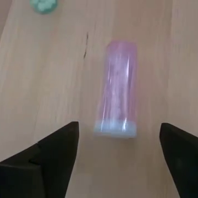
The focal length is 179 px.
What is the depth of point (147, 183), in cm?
11.4
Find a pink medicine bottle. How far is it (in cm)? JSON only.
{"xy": [117, 88], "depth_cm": 13.0}
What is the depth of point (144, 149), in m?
0.119
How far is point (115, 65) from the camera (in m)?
0.135
